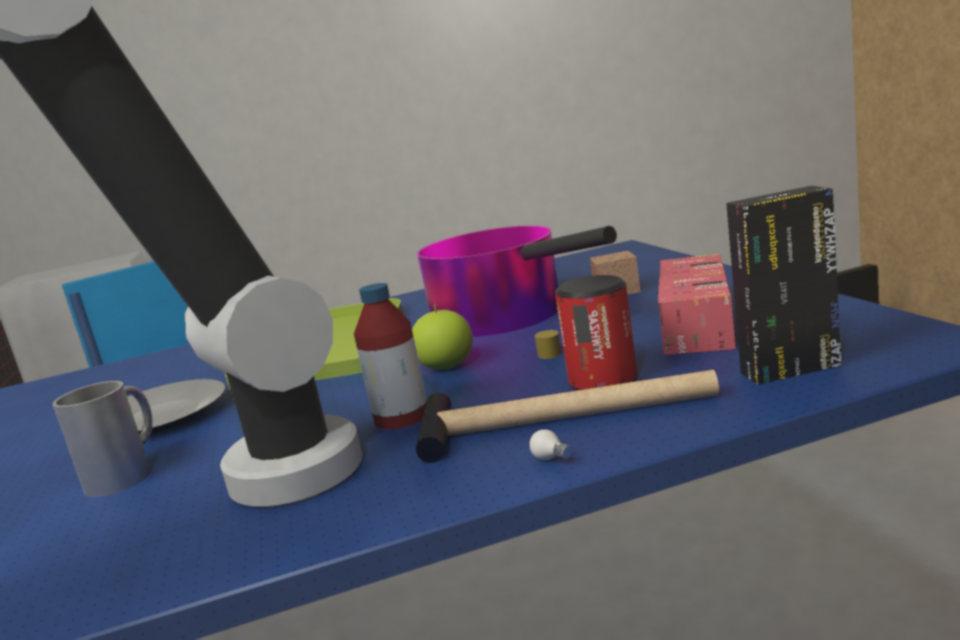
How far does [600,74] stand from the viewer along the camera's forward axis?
10.842 feet

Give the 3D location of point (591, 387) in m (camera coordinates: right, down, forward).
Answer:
(0.116, 0.070, 0.790)

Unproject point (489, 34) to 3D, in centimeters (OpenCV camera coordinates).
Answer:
(4.2, -125.1, 332.6)

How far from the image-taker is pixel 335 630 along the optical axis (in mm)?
1786

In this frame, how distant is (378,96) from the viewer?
3482 millimetres

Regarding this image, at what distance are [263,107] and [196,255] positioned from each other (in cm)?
321.2

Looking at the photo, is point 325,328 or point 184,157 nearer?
point 184,157

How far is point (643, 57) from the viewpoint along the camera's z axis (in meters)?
3.257

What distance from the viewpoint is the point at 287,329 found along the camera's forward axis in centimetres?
65.2

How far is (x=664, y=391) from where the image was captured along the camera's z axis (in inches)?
28.55

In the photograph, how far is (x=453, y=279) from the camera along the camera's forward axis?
1041 mm

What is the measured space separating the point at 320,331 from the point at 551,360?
334 mm

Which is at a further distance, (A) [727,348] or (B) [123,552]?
(A) [727,348]

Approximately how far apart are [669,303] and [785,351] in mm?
146

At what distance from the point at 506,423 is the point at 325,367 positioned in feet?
1.130

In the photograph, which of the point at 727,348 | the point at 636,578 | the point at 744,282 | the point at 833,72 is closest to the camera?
the point at 744,282

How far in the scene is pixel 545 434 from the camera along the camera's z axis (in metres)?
0.662
